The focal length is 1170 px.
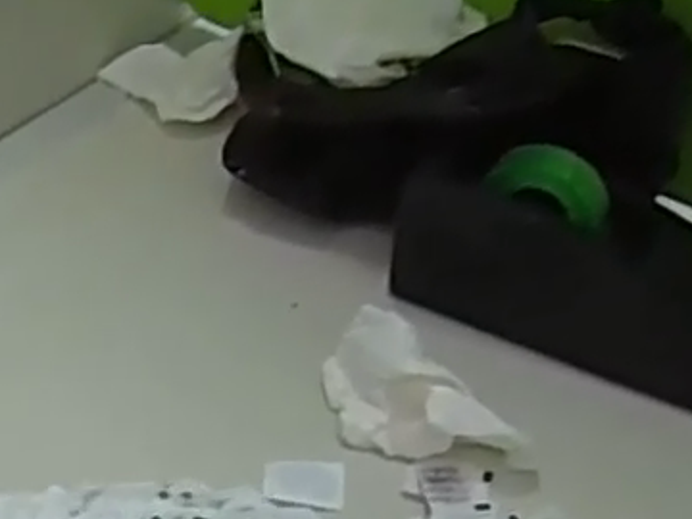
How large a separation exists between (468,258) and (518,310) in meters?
0.031

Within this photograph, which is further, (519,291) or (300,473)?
(519,291)

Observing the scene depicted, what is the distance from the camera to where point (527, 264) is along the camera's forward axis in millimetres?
526

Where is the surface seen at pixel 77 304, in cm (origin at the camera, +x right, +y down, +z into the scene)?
(-12.8, 2.1, 54.9)

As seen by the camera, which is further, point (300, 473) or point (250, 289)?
point (250, 289)

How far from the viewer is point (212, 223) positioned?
589 millimetres

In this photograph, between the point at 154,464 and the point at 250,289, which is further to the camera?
the point at 250,289

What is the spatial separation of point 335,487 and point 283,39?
0.736ft

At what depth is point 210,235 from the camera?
0.584 metres

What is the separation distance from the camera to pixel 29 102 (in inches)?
25.27

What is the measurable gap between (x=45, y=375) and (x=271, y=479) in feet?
0.392

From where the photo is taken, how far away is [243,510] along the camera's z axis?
0.440m

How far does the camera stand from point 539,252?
1.716 feet

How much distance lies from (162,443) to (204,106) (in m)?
0.211

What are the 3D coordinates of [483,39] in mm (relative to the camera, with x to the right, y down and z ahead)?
(56, -91, 509)

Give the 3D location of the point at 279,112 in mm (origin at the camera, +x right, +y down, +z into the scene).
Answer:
(-31, -68, 550)

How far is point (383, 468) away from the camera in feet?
1.571

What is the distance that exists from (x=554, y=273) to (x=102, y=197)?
23.1cm

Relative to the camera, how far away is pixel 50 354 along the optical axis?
0.523 metres

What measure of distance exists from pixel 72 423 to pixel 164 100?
21.8 centimetres

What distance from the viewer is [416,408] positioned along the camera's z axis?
0.464 meters
